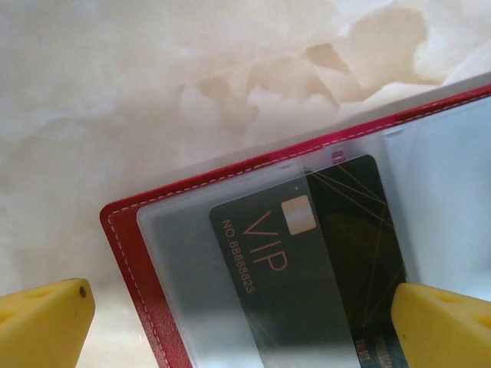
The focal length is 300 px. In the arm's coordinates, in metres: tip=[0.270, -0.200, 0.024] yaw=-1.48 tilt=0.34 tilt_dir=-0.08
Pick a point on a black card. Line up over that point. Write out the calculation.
Black card: at (306, 261)
Where the gripper would land: (242, 292)
Offset right in the image: about 0.020 m
Offset up in the image: about 0.011 m
Image right, in the arm's axes = (cos(yaw), sin(yaw)) = (cos(-1.48), sin(-1.48)) = (0.091, -0.996)
Image up, in the arm's axes = (-sin(yaw), cos(yaw)) = (0.996, 0.091)
Move = offset right * image right + offset up * image up = 0.020 * (0.091, -0.996) + 0.011 * (0.996, 0.091) = (0.013, -0.019) m
New position = tip + move = (0.270, -0.200) + (0.013, -0.019) = (0.283, -0.219) m
Length of the move = sqrt(0.013^2 + (-0.019)^2) = 0.023 m
Lined up to begin with (within 0.02 m)? 0.023 >= 0.02, so no
